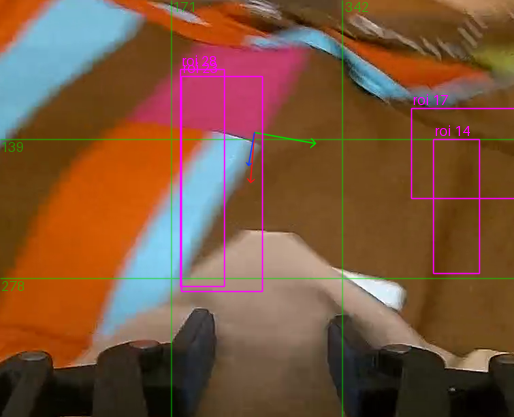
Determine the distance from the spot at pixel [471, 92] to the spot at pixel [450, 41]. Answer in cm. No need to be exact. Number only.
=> 7
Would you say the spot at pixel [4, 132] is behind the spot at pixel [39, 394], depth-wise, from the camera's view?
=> yep
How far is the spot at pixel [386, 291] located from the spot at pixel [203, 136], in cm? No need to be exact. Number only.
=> 15
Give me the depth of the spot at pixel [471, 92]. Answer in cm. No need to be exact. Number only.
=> 32
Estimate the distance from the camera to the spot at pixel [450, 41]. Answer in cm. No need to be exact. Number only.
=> 36
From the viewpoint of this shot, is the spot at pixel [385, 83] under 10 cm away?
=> nope
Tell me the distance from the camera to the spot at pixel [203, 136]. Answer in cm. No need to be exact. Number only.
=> 32
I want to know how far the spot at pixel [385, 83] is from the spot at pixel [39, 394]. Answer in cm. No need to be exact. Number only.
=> 32
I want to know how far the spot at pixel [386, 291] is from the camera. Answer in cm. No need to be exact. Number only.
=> 25
